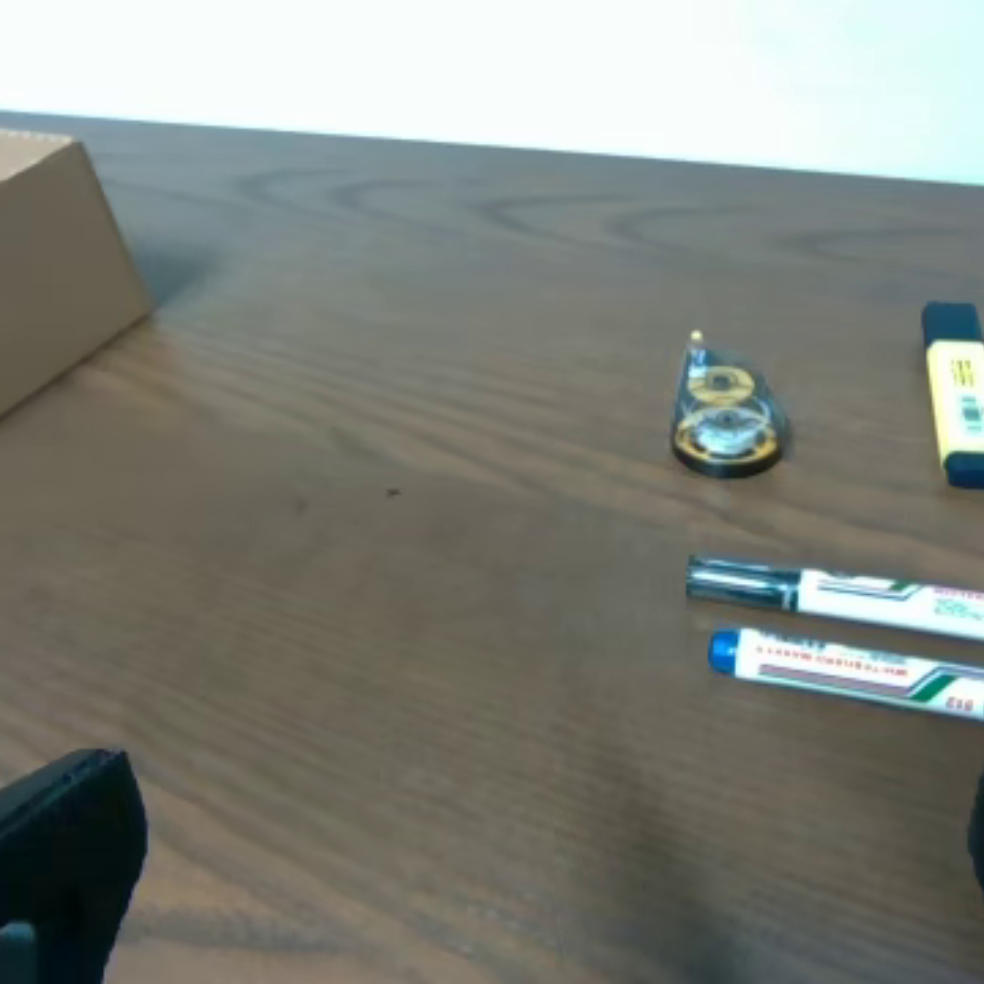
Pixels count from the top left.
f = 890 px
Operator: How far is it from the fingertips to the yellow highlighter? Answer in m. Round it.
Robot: 0.34 m.
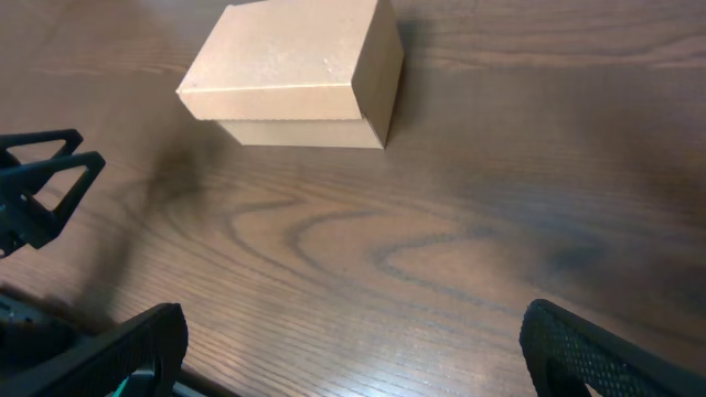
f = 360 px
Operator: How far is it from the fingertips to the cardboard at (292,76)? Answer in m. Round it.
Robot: 0.27 m.
